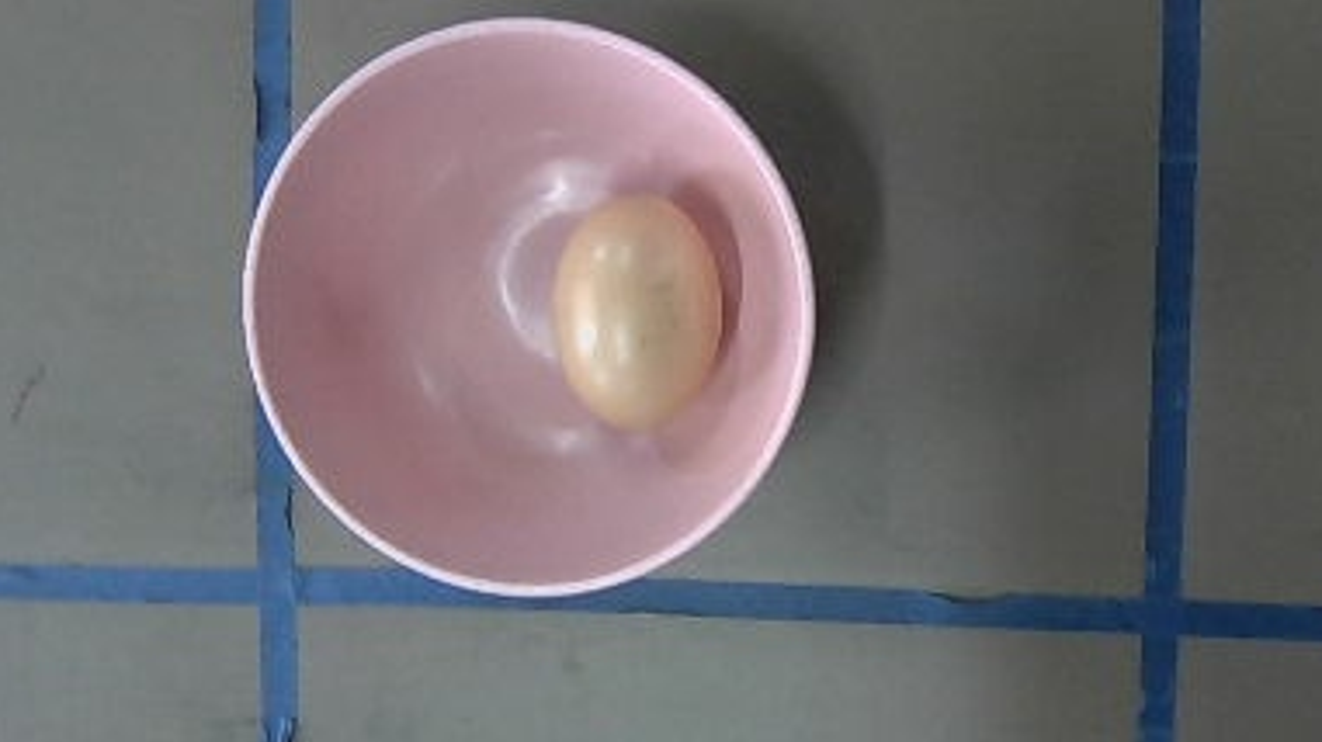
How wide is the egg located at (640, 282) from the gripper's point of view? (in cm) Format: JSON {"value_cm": 4.2}
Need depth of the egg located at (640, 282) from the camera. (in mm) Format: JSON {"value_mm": 393}
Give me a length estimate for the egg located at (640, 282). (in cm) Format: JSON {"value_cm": 5.9}
